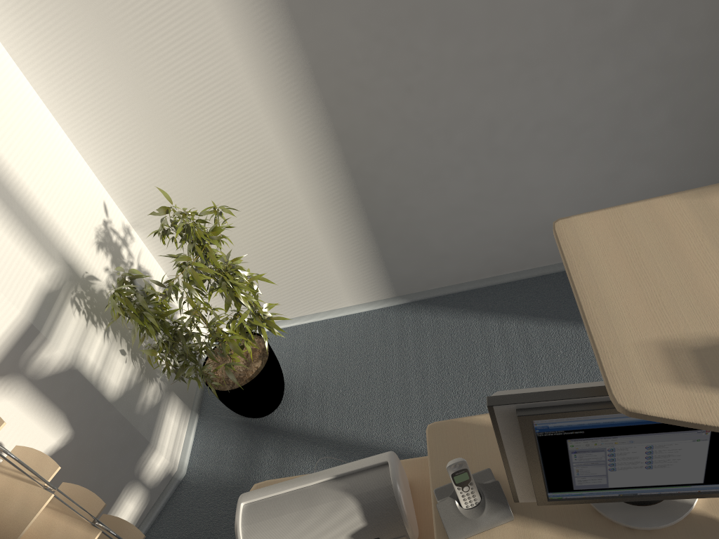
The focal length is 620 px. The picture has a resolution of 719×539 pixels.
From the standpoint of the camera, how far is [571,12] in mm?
2192

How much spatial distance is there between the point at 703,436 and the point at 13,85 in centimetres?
244

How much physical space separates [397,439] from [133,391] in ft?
3.70

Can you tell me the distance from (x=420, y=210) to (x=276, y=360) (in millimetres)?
943

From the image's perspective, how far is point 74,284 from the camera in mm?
2394

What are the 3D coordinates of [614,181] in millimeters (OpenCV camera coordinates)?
(1100, -380, 2683)

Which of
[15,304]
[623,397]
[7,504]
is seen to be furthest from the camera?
[15,304]

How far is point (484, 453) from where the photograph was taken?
4.89 ft

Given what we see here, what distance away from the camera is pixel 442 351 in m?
2.88

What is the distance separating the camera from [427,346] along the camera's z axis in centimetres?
293

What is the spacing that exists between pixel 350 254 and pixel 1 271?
4.81ft

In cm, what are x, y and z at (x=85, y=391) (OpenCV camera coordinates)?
(-103, 46, 235)

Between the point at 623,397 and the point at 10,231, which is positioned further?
the point at 10,231

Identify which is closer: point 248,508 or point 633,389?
point 633,389

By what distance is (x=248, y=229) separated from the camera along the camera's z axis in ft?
9.45

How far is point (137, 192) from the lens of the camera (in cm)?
274

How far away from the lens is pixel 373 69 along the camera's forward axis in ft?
7.68

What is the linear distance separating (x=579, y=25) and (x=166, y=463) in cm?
244

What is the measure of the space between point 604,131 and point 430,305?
1136 mm

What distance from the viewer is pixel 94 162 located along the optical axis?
104 inches

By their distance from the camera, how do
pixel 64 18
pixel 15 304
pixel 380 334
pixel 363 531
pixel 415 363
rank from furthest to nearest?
1. pixel 380 334
2. pixel 415 363
3. pixel 64 18
4. pixel 15 304
5. pixel 363 531

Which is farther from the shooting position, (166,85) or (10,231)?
(166,85)

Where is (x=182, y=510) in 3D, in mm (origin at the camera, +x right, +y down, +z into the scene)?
(-761, 1039, 2682)
